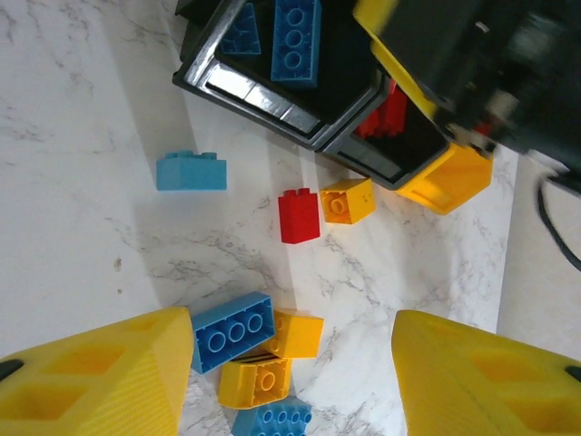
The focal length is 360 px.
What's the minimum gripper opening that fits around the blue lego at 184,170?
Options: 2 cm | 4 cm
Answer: 2 cm
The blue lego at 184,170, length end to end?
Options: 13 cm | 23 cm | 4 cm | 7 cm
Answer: 4 cm
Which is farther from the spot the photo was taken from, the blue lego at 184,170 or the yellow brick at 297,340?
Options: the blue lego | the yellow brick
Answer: the yellow brick
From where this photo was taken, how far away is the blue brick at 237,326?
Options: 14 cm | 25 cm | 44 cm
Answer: 25 cm
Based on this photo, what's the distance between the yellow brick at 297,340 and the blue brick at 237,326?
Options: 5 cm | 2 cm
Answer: 5 cm
